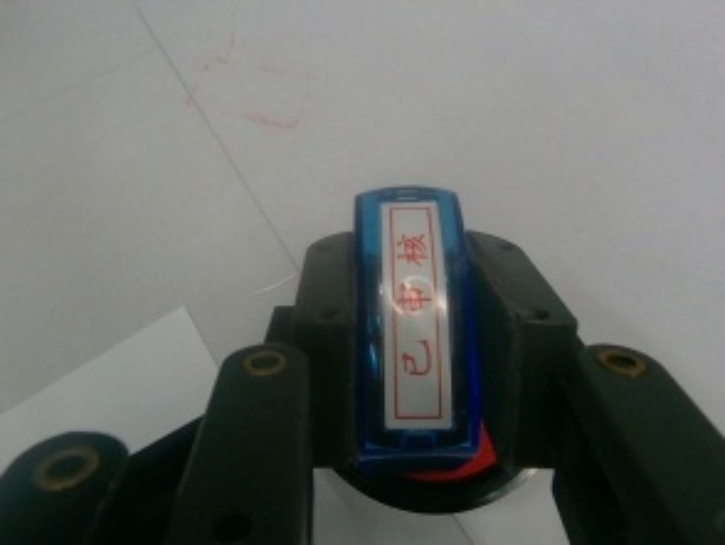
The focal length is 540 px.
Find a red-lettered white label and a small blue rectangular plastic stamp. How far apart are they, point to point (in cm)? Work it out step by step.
Red-lettered white label: pixel (417, 390), depth ≈ 8.7 cm
Small blue rectangular plastic stamp: pixel (417, 358), depth ≈ 8.8 cm
Difference in the image plane ≈ 0.5 cm
Depth difference = 8.8 - 8.7 = 0.1 cm
Distance = √(difference in the image plane² + depth difference²) = √(0.5² + 0.1²) = 0.5 cm
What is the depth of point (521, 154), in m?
0.176
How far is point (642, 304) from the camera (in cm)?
15.2
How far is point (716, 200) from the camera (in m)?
0.164
